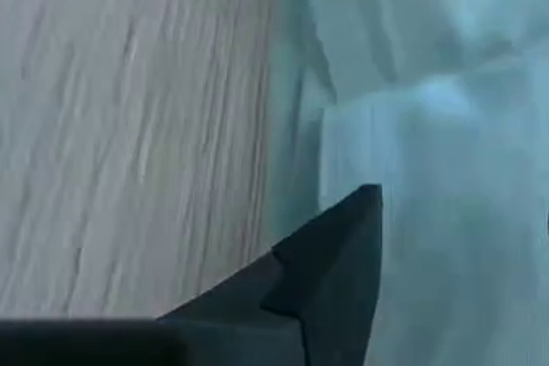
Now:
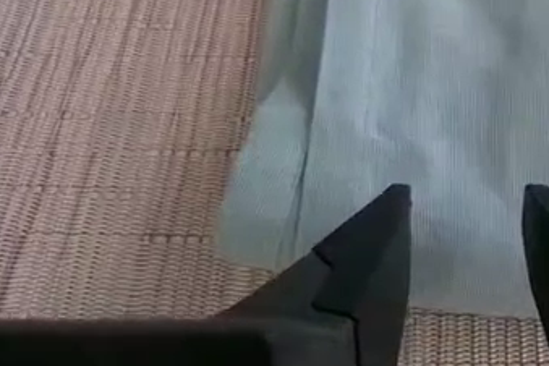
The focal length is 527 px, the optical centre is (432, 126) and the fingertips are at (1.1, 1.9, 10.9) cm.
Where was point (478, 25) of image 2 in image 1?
[480, 124]
